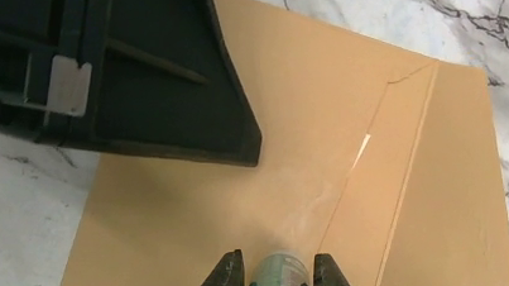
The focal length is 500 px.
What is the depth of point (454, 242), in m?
0.19
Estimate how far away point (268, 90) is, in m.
0.18
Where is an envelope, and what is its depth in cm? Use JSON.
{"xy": [378, 172], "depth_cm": 18.6}
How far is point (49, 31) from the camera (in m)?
0.09
